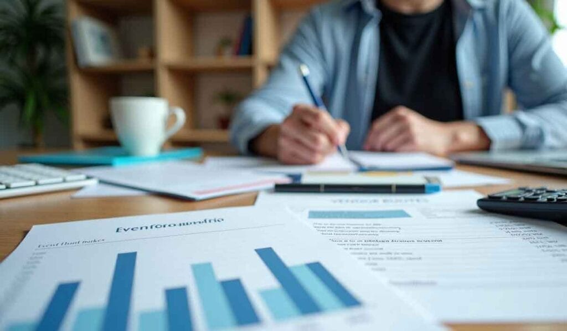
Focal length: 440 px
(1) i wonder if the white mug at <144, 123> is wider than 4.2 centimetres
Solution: yes
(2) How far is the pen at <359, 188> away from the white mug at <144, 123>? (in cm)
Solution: 34.4 centimetres
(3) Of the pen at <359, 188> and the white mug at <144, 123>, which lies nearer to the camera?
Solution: the pen
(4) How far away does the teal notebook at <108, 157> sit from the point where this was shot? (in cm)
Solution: 59.7 centimetres
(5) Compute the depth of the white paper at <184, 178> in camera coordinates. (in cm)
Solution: 48.1 centimetres
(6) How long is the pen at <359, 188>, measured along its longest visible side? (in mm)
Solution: 160 millimetres
